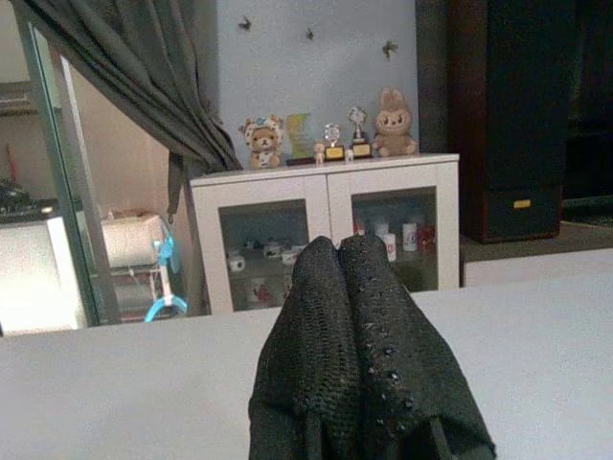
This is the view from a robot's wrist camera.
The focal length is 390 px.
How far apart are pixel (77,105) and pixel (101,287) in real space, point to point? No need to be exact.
roughly 538mm
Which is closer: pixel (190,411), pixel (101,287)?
pixel (190,411)
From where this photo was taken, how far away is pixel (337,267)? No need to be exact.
roughly 80mm
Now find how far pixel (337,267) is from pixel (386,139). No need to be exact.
roughly 1145mm
